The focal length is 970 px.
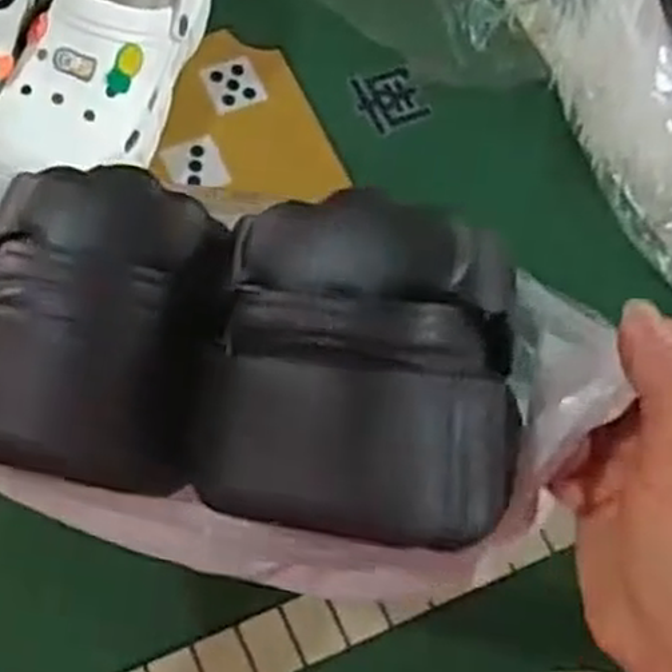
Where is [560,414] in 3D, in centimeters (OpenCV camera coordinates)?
(6.9, 2.4, 32.9)

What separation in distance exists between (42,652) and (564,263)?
475mm

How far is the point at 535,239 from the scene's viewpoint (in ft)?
2.60

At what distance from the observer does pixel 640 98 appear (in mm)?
826

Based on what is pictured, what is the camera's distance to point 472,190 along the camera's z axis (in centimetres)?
80.0

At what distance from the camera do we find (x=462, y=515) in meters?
0.28

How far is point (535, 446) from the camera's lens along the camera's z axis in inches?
13.22

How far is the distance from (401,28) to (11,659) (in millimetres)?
568

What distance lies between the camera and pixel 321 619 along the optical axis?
655 millimetres

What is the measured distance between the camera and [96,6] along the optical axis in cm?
62.4

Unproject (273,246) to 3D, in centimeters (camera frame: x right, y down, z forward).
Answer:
(-2.0, -2.9, 31.1)

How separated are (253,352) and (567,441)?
10.7cm

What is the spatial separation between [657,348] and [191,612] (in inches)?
15.67

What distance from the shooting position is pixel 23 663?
1.931ft

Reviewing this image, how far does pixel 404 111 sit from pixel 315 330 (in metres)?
0.55

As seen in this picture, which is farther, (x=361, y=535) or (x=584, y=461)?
(x=584, y=461)

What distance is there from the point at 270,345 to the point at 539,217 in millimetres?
549

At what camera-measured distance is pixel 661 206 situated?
0.83 m

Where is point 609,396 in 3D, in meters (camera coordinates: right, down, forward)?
(0.082, 0.018, 0.322)
